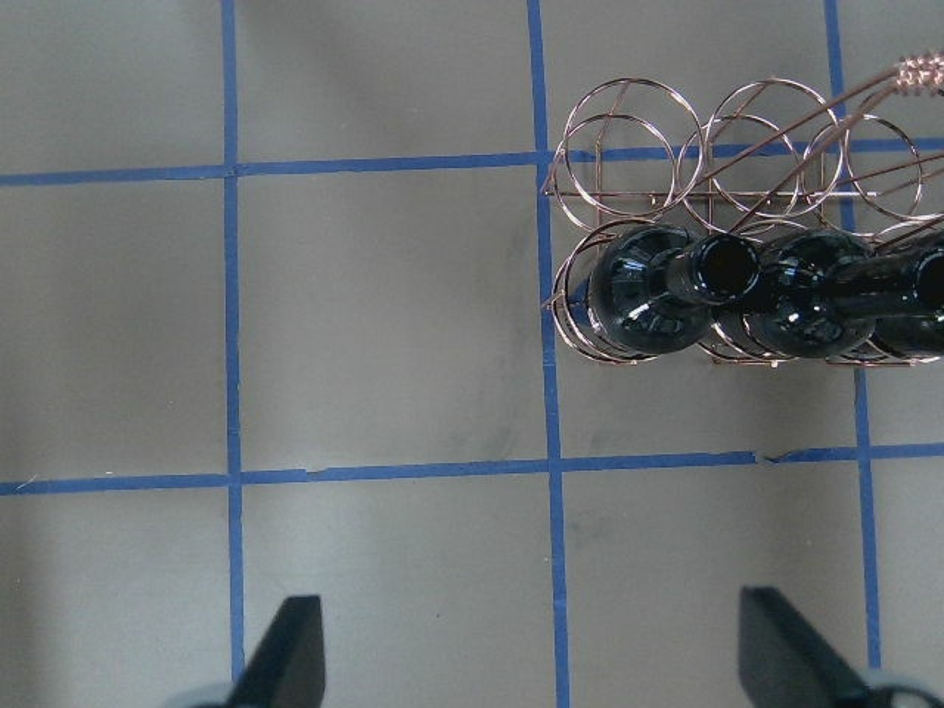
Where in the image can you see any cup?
I don't see the cup anywhere in the frame.
